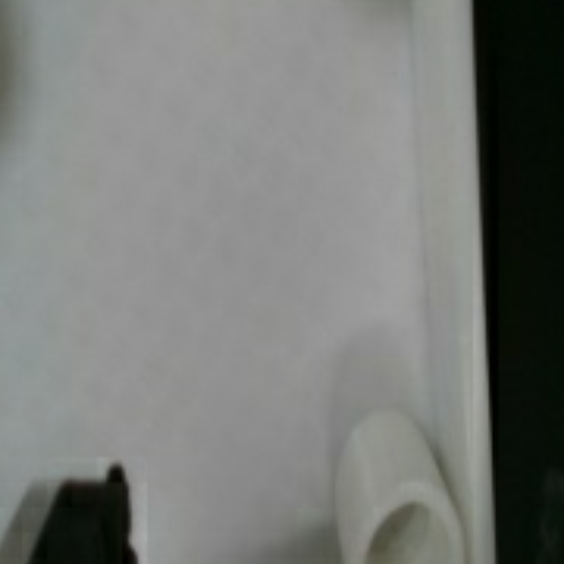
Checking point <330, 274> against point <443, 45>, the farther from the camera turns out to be point <330, 274>.
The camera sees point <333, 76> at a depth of five inches.
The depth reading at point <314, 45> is five inches.
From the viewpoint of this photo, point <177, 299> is six inches away.
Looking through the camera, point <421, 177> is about six inches away.
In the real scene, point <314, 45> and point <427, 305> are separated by two inches, point to point.
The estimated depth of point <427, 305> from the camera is six inches.
